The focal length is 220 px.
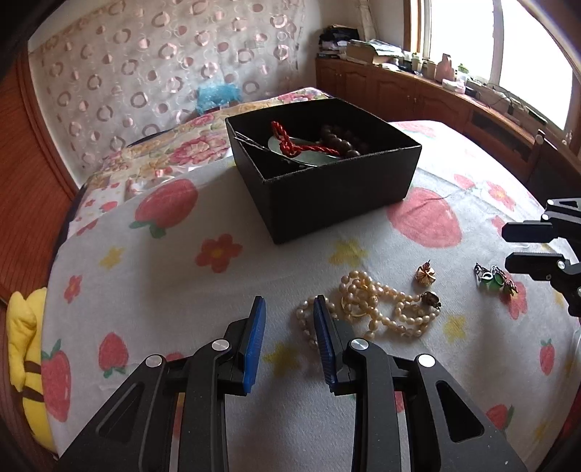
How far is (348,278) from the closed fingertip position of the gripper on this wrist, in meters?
0.039

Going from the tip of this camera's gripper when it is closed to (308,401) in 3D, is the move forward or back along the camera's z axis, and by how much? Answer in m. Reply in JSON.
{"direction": "back", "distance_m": 0.034}

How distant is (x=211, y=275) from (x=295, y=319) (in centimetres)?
6.6

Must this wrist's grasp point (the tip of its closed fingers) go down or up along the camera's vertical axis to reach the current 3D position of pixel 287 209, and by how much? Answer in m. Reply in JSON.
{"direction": "up", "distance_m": 0.057}

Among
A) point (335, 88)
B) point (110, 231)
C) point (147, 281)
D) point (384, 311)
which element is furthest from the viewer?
point (335, 88)

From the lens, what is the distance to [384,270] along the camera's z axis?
141mm

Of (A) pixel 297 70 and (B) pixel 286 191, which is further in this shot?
(A) pixel 297 70

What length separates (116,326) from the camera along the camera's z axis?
0.404 ft

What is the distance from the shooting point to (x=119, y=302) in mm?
136

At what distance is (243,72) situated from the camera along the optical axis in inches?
56.77

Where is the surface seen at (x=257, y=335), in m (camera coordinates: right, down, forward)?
(-0.015, 0.039, 0.093)

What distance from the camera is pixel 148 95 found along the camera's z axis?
3.938 feet

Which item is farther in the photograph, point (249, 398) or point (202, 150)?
point (202, 150)

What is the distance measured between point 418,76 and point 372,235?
63.89 inches

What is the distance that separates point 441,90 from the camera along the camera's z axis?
811mm

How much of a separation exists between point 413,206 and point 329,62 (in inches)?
80.93

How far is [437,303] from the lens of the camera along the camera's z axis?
0.116 meters

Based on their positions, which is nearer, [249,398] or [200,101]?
[249,398]

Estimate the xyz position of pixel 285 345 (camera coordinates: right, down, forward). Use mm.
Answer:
(-2, 55, 117)

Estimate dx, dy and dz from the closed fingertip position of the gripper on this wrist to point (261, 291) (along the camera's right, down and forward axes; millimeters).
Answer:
(-18, -7, 8)

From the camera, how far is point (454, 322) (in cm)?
11.2

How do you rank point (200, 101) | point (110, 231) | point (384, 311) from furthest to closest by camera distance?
point (200, 101) → point (110, 231) → point (384, 311)

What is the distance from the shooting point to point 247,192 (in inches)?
7.80

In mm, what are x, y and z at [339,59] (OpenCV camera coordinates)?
(424, -1615, 1377)

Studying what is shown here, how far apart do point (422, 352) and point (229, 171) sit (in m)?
0.233

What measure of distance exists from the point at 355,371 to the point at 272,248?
0.106 m

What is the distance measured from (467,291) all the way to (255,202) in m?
0.180
